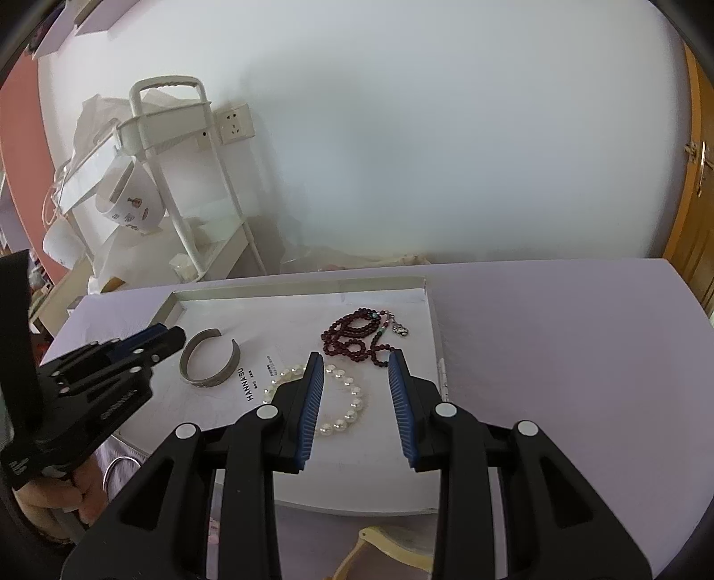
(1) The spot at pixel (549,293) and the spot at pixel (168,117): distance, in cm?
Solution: 60.1
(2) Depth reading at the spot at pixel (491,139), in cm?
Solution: 47.2
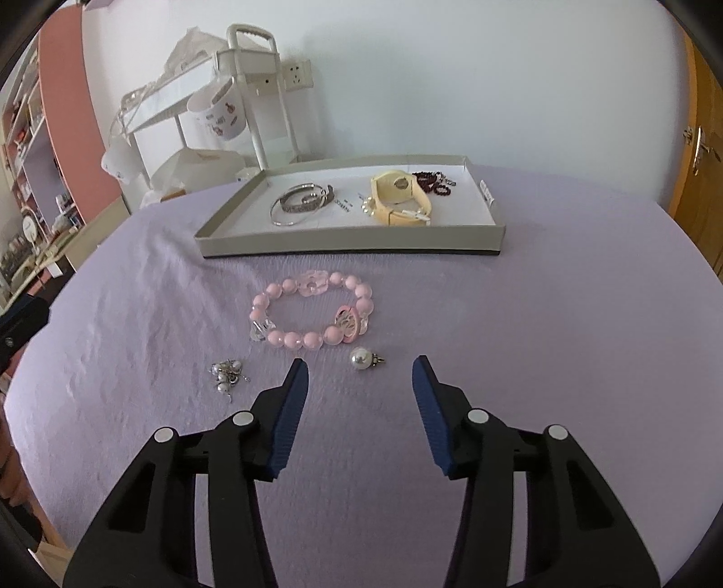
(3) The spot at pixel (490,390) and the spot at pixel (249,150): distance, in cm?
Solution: 89.3
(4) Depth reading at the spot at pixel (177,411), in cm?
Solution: 14.5
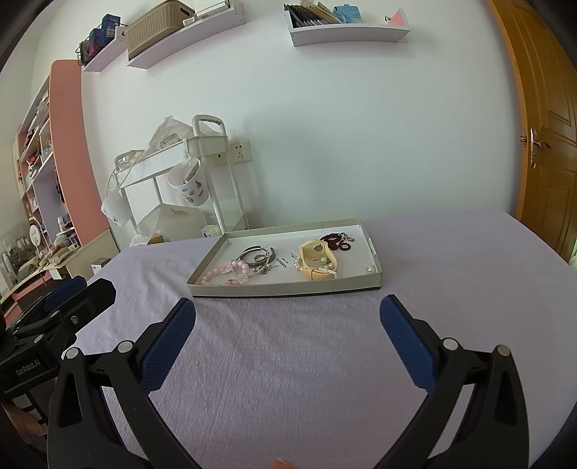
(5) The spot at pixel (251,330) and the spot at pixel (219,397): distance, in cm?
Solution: 9.9
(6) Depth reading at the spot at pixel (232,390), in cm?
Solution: 18.3
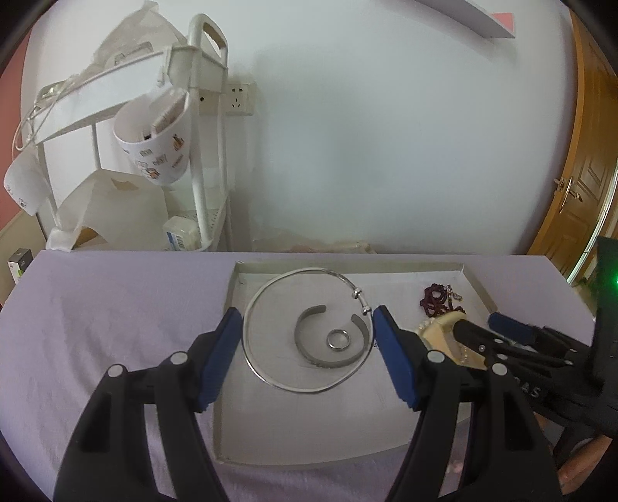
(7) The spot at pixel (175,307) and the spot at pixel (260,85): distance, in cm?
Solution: 50.0
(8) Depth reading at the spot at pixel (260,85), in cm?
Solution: 44.2
